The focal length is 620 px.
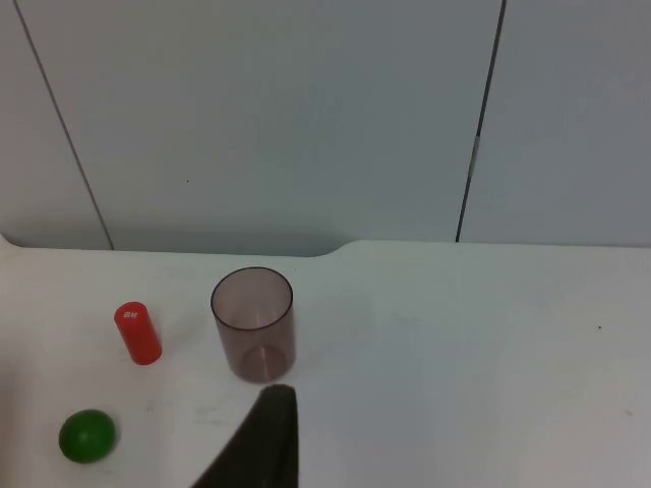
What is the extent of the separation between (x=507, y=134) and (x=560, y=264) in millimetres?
178

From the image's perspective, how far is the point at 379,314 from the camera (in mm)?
638

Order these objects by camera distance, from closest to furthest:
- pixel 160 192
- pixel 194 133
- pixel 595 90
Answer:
pixel 595 90 → pixel 194 133 → pixel 160 192

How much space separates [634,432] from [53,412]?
1.680 feet

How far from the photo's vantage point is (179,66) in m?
0.558

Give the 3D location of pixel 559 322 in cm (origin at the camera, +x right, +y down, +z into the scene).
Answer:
(23.7, 6.2, 62.7)

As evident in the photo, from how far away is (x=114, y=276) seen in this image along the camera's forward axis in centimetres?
68.5

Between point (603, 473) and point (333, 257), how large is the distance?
1.109 feet

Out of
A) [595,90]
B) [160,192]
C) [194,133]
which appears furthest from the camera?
[160,192]

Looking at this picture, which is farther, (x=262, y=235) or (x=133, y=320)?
(x=262, y=235)

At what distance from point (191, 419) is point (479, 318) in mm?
298

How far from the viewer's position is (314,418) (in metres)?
0.553

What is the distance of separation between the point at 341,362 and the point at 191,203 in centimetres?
24.6

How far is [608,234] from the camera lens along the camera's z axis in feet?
2.244

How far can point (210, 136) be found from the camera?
2.016 ft

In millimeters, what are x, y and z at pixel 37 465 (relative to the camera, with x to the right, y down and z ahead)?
(-243, 172, 528)

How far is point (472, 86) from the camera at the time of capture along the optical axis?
0.553m

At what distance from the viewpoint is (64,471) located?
0.524 m

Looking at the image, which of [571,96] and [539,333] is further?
[539,333]

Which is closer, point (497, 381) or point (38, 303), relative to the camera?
point (497, 381)

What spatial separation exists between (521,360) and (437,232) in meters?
0.174

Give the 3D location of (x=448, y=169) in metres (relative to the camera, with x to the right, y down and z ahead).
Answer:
(0.125, -0.093, 0.626)

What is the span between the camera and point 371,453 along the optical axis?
1.734 feet
